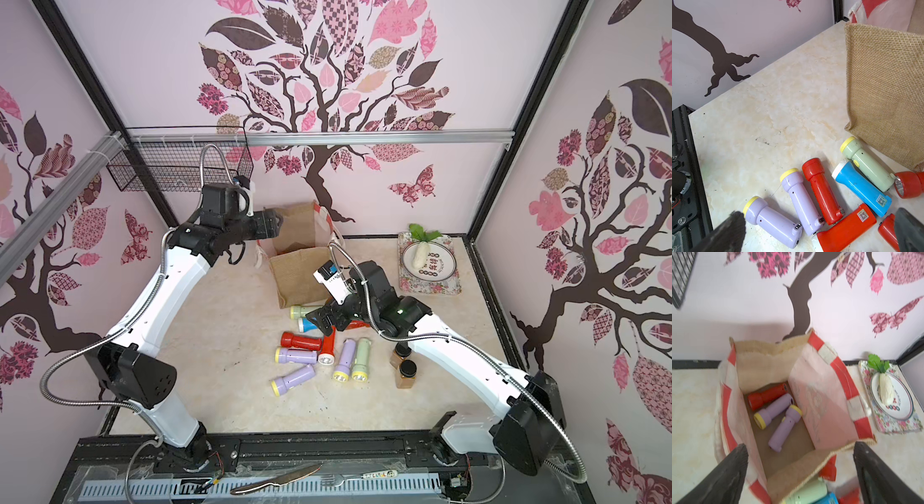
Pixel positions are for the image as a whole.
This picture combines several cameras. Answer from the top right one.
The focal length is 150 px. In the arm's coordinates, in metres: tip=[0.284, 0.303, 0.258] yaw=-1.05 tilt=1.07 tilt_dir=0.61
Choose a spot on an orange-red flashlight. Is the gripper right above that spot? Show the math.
Orange-red flashlight: at (843, 228)
Going straight down, the gripper lands at: (838, 235)
Offset right in the image ≈ 0.010 m
Offset up in the image ≈ 0.011 m
Image right, in the arm's axes = (cos(yaw), sin(yaw)) = (cos(-1.05), sin(-1.05)) = (0.498, -0.867)
Image up, in the arm's axes = (-sin(yaw), cos(yaw)) = (0.867, 0.498)
Move = offset right · image right + offset up · image up = 0.010 · (0.498, -0.867) + 0.011 · (0.867, 0.498) = (0.015, -0.003) m
Target = tip + move = (0.284, 0.303) + (0.015, -0.003) = (0.299, 0.300) m
Length of the move = √(0.015² + (-0.003)²) = 0.015 m
Lined up (within 0.02 m)? 0.015 < 0.02, so yes
